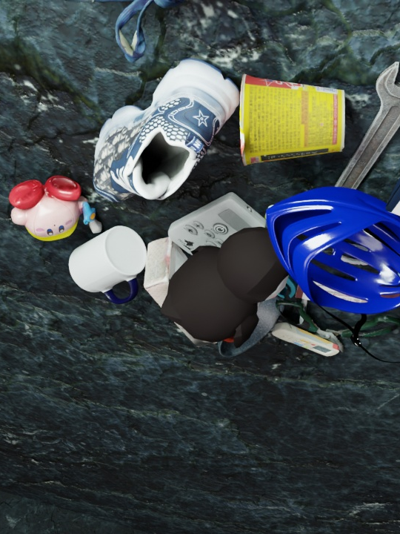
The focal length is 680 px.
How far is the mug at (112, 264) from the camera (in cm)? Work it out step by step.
Edges: (68, 263), (146, 263)
Actual size across the line of sight ≈ 12.0 cm
Size in pixels = 146 - 68 = 78 px
Depth = focal length * actual size / size in pixels = 680 * 12.0 / 78 = 104.6 cm
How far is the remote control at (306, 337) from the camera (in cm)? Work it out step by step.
Edges: (272, 329), (341, 349)
Actual size across the line of sight ≈ 12.2 cm
Size in pixels = sqrt((341 - 272)^2 + (349 - 329)^2) = 72 px
Depth = focal length * actual size / size in pixels = 680 * 12.2 / 72 = 115.2 cm
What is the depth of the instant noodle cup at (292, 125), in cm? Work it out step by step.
Edges: (239, 119), (344, 119)
Actual size across the line of sight ≈ 11.8 cm
Size in pixels = 344 - 239 = 105 px
Depth = focal length * actual size / size in pixels = 680 * 11.8 / 105 = 76.4 cm
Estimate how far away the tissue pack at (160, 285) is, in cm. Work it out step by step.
Edges: (155, 239), (196, 345)
Actual size across the line of sight ≈ 18.0 cm
Size in pixels = sqrt((196 - 155)^2 + (345 - 239)^2) = 114 px
Depth = focal length * actual size / size in pixels = 680 * 18.0 / 114 = 107.4 cm
